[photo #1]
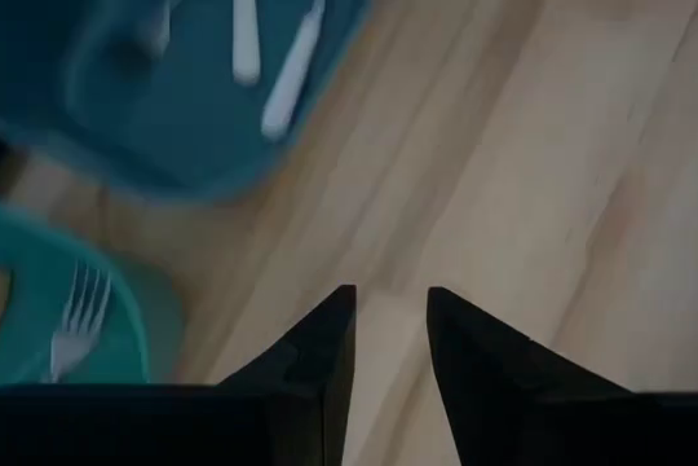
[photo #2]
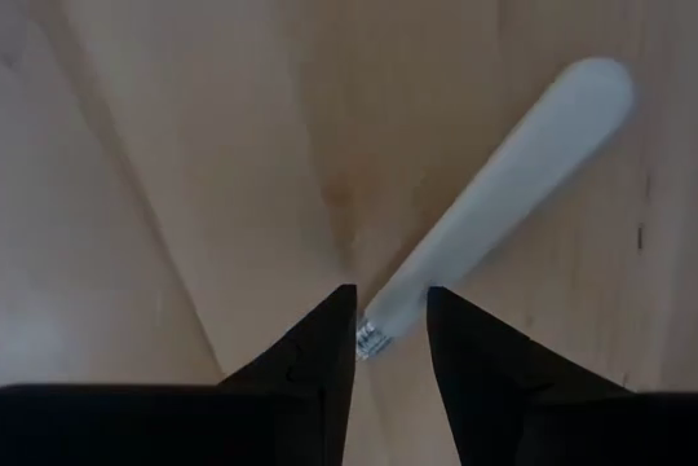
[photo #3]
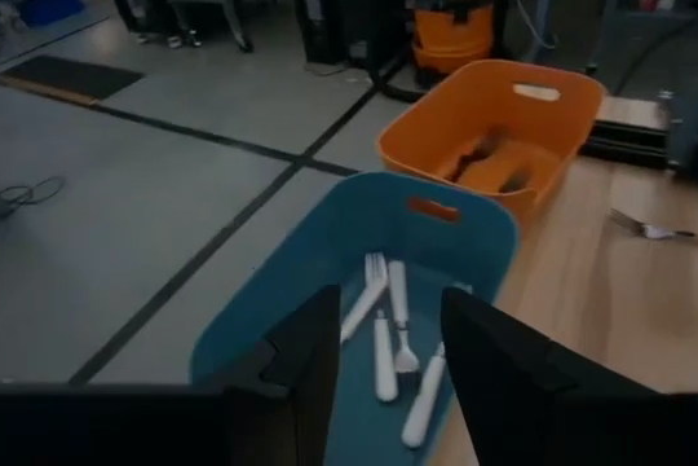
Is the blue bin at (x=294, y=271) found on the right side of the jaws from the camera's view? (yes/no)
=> No.
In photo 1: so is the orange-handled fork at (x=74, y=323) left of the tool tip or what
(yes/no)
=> Yes.
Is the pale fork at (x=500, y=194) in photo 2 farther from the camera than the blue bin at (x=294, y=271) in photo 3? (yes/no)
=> No.
